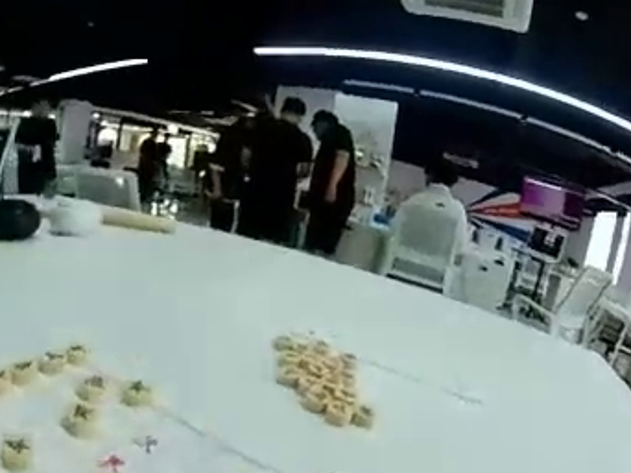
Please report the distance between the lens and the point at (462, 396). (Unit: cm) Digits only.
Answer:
45.6
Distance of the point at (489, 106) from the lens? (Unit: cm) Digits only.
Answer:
503.3
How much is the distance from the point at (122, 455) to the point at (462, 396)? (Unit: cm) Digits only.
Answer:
40.9
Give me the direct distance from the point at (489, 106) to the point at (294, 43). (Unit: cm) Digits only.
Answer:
286.1
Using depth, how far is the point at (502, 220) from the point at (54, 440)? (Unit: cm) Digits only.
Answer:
593.6
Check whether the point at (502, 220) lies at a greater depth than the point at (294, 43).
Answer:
yes
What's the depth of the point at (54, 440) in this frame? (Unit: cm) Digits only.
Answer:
20.6
